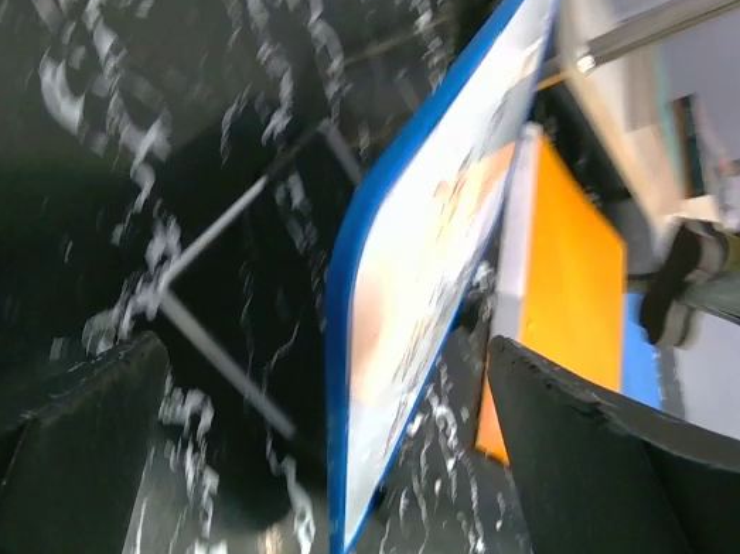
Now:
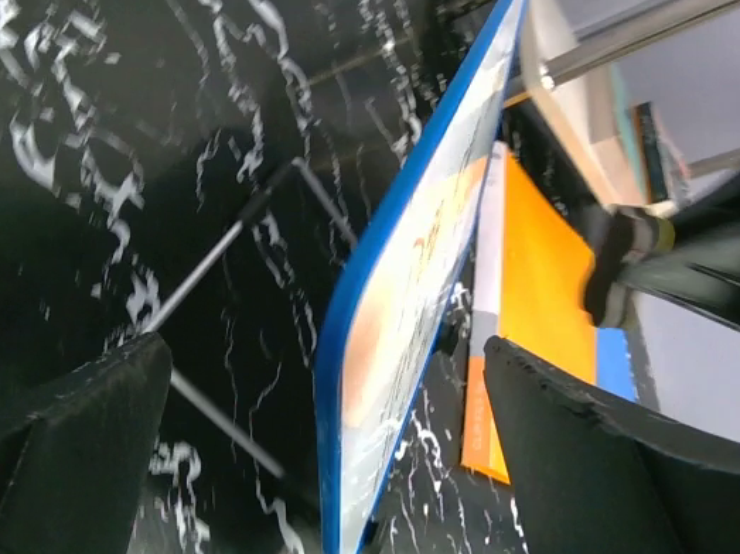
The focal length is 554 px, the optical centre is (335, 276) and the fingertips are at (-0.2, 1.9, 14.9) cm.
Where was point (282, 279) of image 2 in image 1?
[303, 241]
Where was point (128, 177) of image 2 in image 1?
[155, 122]
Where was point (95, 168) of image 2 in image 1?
[122, 112]
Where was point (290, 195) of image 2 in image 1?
[315, 159]
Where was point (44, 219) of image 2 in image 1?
[70, 157]
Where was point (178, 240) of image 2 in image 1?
[201, 193]
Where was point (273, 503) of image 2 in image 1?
[284, 461]
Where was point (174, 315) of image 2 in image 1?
[193, 265]
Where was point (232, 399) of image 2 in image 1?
[247, 354]
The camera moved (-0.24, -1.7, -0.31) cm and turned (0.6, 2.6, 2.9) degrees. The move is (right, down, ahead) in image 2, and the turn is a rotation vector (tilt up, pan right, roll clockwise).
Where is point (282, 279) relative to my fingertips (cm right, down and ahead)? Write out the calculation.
Match in image 1: (303, 241)
Lens distortion: small
Corrected for the turn = (303, 241) rotated by (-0.6, -2.6, -2.9) degrees = (276, 249)
Parallax in y = 249 - 279 = -30 px
Pixels from centre = 249 - 276 = -27 px
Depth = (focal length * move down - pixels from centre * move ahead) / parallax = (554 * (-1.7) - (-27) * (-0.31)) / (-30) = (-941.8 - 8.37) / (-30) = -950.17 / (-30) = 31.7 cm
Right of the camera = (x - centre x) * depth / focal length = (282 - 335) * 31.7 / 554 = -3.0 cm
Down from the camera = (y - centre y) * depth / focal length = (279 - 276) * 31.7 / 554 = 0.2 cm
From the fingertips = (right, down, depth) - fingertips = (-3.0, 0.2, 31.7) - (-0.2, 1.9, 14.9) = (-2.8, -1.7, 16.8) cm
Would closing now pinch that exact spot? no
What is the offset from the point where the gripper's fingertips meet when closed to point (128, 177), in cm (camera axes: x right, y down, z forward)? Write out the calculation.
Match in image 1: (155, 122)
Lens distortion: small
Corrected for the turn = (155, 122) rotated by (-0.6, -2.6, -2.9) degrees = (120, 136)
Parallax in y = 136 - 177 = -41 px
Pixels from centre = 136 - 276 = -140 px
Depth = (focal length * move down - pixels from centre * move ahead) / parallax = (554 * (-1.7) - (-140) * (-0.31)) / (-41) = (-941.8 - 43.4) / (-41) = -985.2 / (-41) = 24.0 cm
Right of the camera = (x - centre x) * depth / focal length = (128 - 335) * 24.0 / 554 = -9.0 cm
Down from the camera = (y - centre y) * depth / focal length = (177 - 276) * 24.0 / 554 = -4.3 cm
From the fingertips = (right, down, depth) - fingertips = (-9.0, -4.3, 24.0) - (-0.2, 1.9, 14.9) = (-8.8, -6.2, 9.1) cm
Would closing now pinch that exact spot? no
